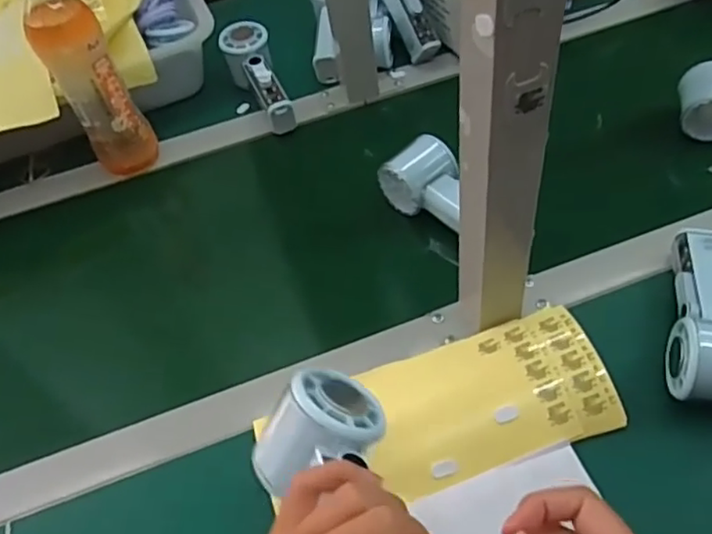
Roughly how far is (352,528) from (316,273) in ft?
2.977

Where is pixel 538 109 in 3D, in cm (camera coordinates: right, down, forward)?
(10.1, -8.7, 33.7)

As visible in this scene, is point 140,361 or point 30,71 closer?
point 30,71

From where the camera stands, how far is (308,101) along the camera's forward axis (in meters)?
0.712

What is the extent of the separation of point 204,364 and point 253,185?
34.2 centimetres

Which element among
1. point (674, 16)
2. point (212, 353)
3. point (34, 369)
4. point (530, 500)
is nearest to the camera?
point (530, 500)

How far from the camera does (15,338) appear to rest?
97.3cm

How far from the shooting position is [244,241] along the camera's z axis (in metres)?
1.115

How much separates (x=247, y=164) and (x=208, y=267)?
0.637 ft

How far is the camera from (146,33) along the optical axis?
27.81 inches

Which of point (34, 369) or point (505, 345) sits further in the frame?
point (34, 369)

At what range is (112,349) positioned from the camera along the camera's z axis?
3.507 ft

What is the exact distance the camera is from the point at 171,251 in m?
1.065

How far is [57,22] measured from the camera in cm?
54.9

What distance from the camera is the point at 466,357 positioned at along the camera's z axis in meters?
0.464

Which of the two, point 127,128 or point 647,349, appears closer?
point 647,349

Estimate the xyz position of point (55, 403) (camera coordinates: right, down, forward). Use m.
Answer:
(-0.503, 0.230, 1.042)

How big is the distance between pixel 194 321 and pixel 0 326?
0.981ft

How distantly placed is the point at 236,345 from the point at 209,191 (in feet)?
0.943

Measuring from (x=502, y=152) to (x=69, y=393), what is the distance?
37.03 inches

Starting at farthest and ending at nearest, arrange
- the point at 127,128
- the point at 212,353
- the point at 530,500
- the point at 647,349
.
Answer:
1. the point at 212,353
2. the point at 127,128
3. the point at 647,349
4. the point at 530,500

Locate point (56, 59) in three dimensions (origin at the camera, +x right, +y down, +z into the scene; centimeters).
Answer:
(-26.9, -18.7, 56.1)

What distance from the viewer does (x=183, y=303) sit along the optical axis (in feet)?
3.595
